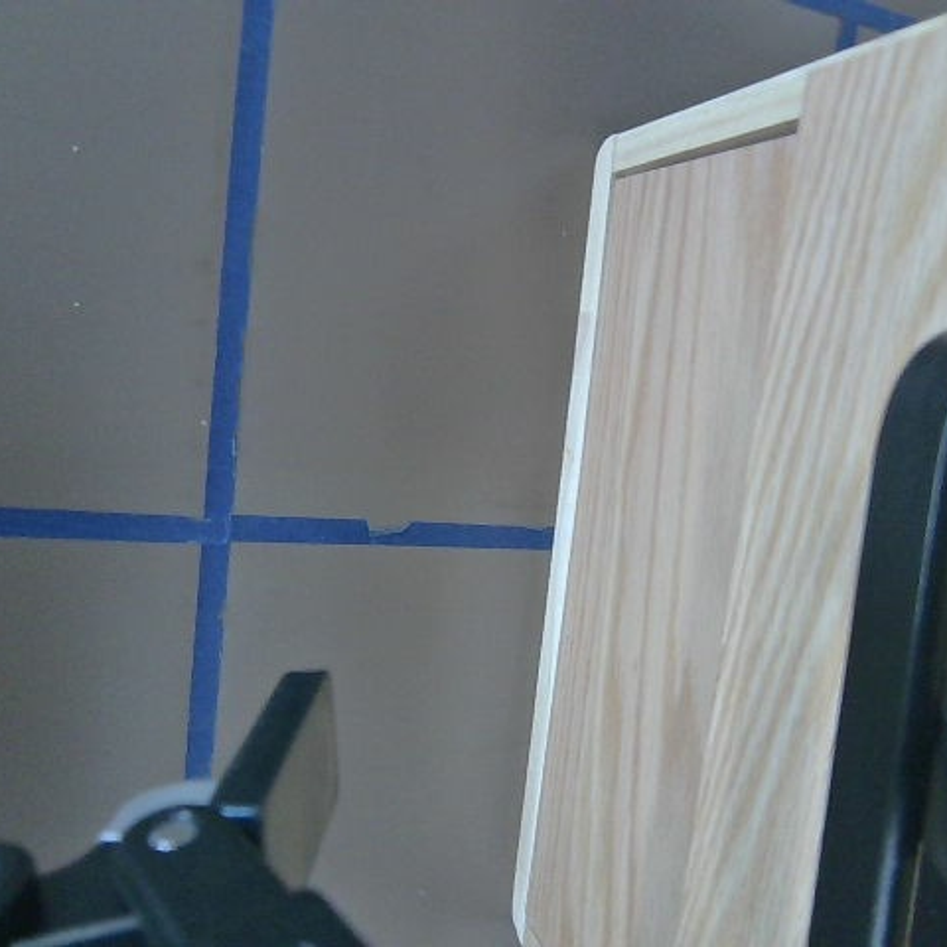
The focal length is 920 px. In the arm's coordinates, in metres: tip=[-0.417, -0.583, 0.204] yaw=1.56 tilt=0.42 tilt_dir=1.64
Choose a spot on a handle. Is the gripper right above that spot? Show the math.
Handle: pixel (922, 592)
Where the gripper would land: (368, 493)
Error right in the image ≈ 0.029 m
Error up in the image ≈ 0.025 m (as if seen from straight overhead; perspective puts the point's pixel below the landing spot)
Image right, in the arm's axes = (cos(yaw), sin(yaw)) = (cos(1.56), sin(1.56)) = (0.011, 1.000)
Image up, in the arm's axes = (-sin(yaw), cos(yaw)) = (-1.000, 0.011)
Move = error right × image right + error up × image up = 0.029 × (0.011, 1.000) + 0.025 × (-1.000, 0.011) = (-0.025, 0.029) m
New position = tip + move = (-0.417, -0.583) + (-0.025, 0.029) = (-0.442, -0.554) m
Length of the move = √((-0.025)² + 0.029²) = 0.038 m
Lined up (within 0.02 m)? 0.038 ≥ 0.02, so no
